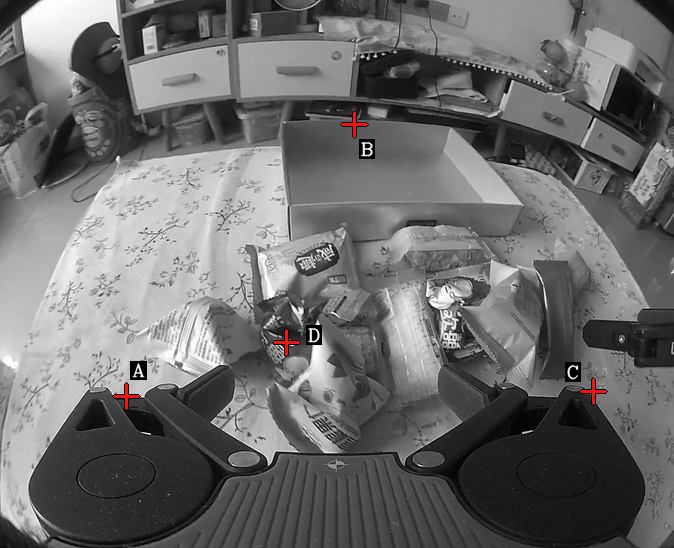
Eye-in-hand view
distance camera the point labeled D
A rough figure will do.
Approximately 8 inches

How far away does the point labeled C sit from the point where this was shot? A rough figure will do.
Approximately 8 inches

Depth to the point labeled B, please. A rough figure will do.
Approximately 15 inches

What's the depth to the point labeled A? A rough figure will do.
Approximately 8 inches

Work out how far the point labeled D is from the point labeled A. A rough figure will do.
Approximately 5 inches

